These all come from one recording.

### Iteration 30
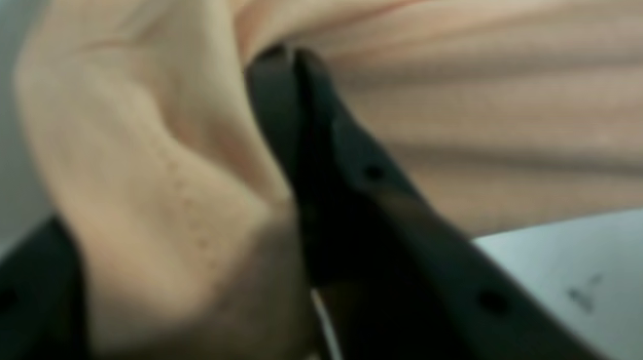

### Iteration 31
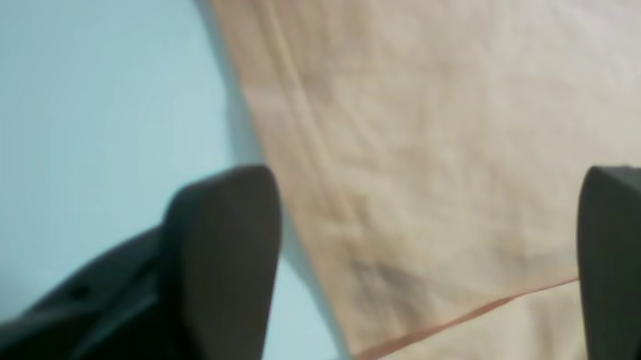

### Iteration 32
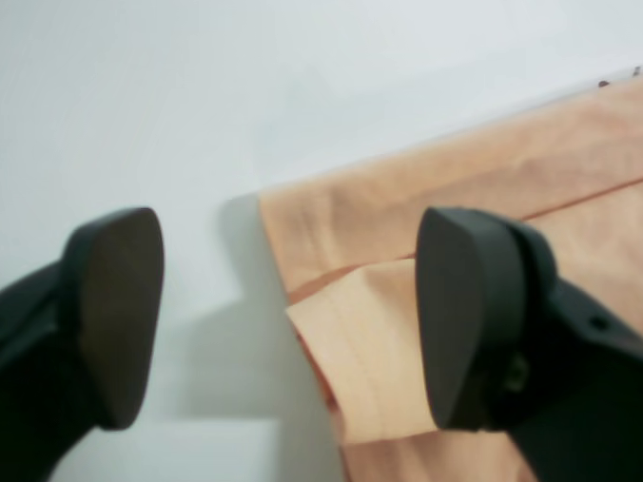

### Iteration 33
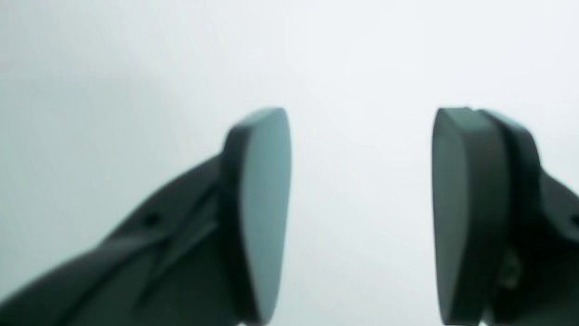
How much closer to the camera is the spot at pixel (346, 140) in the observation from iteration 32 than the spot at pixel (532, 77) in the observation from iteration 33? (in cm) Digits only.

5.9

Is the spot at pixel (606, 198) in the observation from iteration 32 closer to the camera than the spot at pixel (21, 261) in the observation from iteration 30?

no

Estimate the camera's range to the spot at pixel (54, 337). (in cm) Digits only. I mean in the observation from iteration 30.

6.7

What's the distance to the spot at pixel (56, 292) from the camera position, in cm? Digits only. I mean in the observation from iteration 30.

7.0

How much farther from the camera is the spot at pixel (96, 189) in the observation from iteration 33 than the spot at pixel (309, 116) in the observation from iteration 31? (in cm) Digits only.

5.6

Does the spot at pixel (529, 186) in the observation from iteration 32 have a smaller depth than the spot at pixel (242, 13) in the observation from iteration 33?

yes

